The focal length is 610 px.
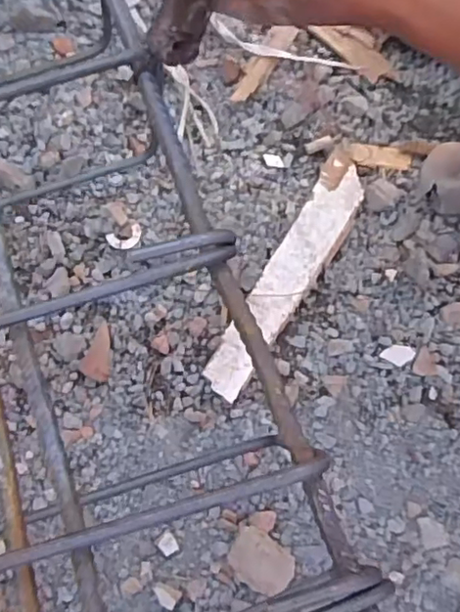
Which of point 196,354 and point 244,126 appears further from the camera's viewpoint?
point 244,126

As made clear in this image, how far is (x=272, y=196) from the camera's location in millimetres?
560

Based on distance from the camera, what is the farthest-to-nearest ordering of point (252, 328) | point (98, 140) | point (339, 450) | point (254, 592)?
point (98, 140) → point (339, 450) → point (254, 592) → point (252, 328)

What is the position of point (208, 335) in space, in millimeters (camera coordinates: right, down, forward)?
(-19, 26, 511)

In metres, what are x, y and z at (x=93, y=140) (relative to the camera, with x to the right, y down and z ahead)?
(-0.128, -0.152, 0.558)

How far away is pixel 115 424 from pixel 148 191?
0.693ft

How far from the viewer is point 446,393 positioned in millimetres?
518

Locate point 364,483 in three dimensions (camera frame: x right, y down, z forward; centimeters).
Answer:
(10.3, 14.0, 48.5)

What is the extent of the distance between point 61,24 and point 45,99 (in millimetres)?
95

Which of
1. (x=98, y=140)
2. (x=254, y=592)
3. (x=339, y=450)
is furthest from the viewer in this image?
(x=98, y=140)

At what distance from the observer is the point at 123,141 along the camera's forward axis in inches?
22.14

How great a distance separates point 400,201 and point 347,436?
0.214 metres

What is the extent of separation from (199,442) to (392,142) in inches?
12.87

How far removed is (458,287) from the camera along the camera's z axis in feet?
1.801

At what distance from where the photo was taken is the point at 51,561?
1.459 ft

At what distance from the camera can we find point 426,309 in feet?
1.772

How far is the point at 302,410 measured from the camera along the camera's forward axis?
0.501 m

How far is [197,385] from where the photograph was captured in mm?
500

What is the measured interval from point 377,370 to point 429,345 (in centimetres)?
5.0

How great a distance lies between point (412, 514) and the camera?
0.484 meters

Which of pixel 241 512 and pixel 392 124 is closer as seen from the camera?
pixel 241 512

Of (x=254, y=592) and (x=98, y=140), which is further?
(x=98, y=140)
